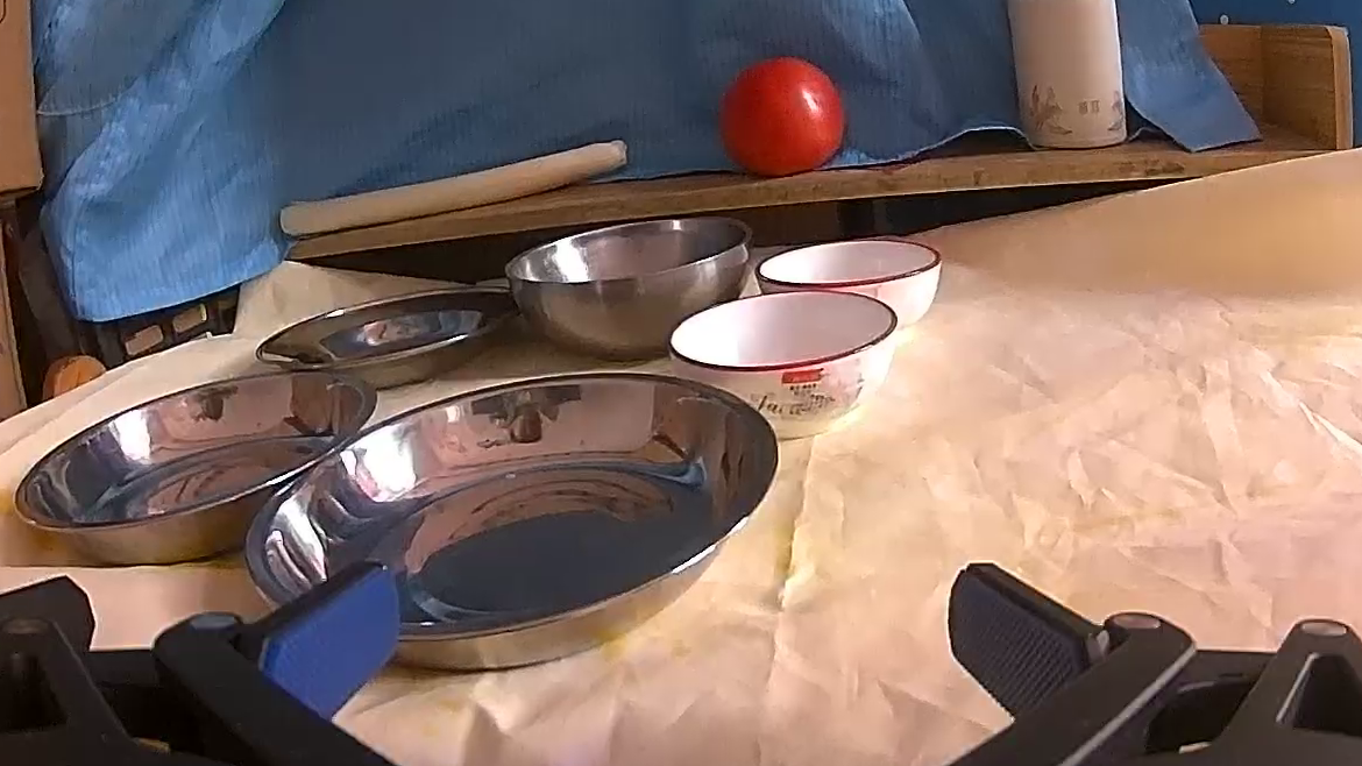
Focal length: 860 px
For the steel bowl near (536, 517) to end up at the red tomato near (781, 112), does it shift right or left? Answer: right
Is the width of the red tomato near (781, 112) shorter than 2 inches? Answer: Nope.
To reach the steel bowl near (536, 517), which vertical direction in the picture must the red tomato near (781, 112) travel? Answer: down
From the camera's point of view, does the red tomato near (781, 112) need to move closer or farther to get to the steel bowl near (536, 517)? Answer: closer
